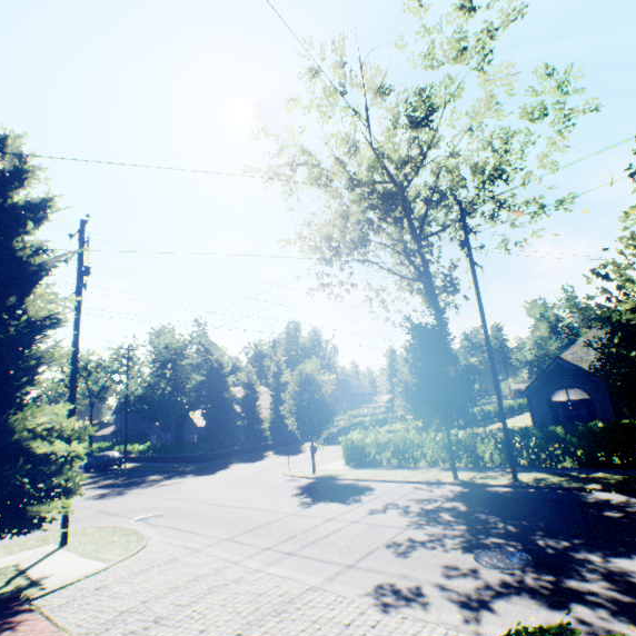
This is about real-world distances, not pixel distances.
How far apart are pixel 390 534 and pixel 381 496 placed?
14.0ft

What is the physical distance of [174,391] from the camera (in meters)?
39.7

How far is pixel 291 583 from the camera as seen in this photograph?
7.22m

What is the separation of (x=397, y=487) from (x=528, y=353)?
7615cm

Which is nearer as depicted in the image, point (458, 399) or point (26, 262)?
point (26, 262)

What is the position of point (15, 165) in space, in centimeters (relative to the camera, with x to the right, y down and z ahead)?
(-870, -437, 1081)

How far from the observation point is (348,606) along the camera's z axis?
611 centimetres

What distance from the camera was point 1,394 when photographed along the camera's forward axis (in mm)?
8858

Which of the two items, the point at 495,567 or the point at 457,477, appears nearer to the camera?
the point at 495,567

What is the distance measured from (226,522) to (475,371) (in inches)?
447

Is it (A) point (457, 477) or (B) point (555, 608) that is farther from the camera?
(A) point (457, 477)

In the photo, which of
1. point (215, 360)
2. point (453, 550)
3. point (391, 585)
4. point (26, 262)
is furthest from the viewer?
point (215, 360)

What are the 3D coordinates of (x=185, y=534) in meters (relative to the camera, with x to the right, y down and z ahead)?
(-4.28, 7.07, 11.52)

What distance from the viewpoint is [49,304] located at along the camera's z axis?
10.7 m

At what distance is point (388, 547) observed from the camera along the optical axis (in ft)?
27.9

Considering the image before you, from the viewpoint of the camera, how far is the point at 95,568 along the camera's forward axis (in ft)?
30.2

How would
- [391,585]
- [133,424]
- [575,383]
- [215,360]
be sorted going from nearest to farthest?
[391,585], [575,383], [215,360], [133,424]

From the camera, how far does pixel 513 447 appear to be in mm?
15618

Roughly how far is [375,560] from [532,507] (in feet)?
18.6

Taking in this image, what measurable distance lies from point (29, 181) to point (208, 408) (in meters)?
26.9

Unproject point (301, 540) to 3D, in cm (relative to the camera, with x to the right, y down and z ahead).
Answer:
(-42, 620, 966)

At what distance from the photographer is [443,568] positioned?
280 inches

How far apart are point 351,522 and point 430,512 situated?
2526 millimetres
